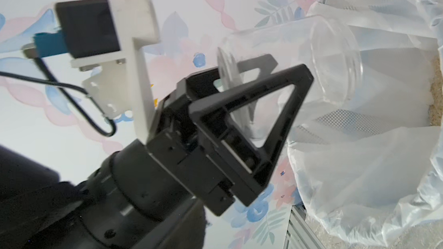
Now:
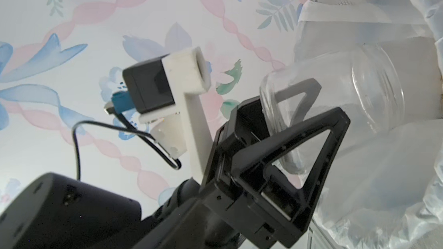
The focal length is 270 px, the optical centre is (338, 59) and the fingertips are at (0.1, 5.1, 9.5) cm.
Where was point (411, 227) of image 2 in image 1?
[405, 214]
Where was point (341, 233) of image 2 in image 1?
[334, 223]
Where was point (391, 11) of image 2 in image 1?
[392, 20]
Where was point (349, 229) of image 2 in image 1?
[342, 219]
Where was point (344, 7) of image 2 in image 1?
[349, 11]
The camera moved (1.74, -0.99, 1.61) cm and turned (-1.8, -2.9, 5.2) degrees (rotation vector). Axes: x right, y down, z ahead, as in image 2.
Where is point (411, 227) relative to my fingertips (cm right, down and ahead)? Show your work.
Same point in image 1: (405, 214)
Lens distortion: small
Corrected for the turn = (405, 214) rotated by (1.8, 2.9, -5.2) degrees = (432, 198)
Disparity in y = 198 − 227 = -29 px
Pixels from centre = 198 − 59 = 139 px
Depth = (focal length × move down − pixels from centre × move ahead) / disparity = (270 × (-0.99) − 139 × 1.61) / (-29) = (-267.3 − 223.79) / (-29) = -491.09 / (-29) = 16.9 cm
Right of the camera ≈ 4.6 cm
Down from the camera ≈ 9.9 cm
Offset = (right, down, depth) − fingertips = (4.6, 9.9, 16.9) − (0.1, 5.1, 9.5) = (4.5, 4.8, 7.4) cm
Between the fingers? no
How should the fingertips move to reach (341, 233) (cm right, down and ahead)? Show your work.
Same point in image 1: (334, 223)
Lens distortion: small
Corrected for the turn = (334, 223) rotated by (1.8, 2.9, -5.2) degrees = (362, 211)
Disparity in y = 211 − 233 = -22 px
Pixels from centre = 211 − 59 = 152 px
Depth = (focal length × move down − pixels from centre × move ahead) / disparity = (270 × (-0.99) − 152 × 1.61) / (-22) = (-267.3 − 244.72) / (-22) = -512.02 / (-22) = 23.3 cm
Right of the camera ≈ 0.3 cm
Down from the camera ≈ 14.1 cm
Offset = (right, down, depth) − fingertips = (0.3, 14.1, 23.3) − (0.1, 5.1, 9.5) = (0.2, 9.0, 13.8) cm
Between the fingers? no
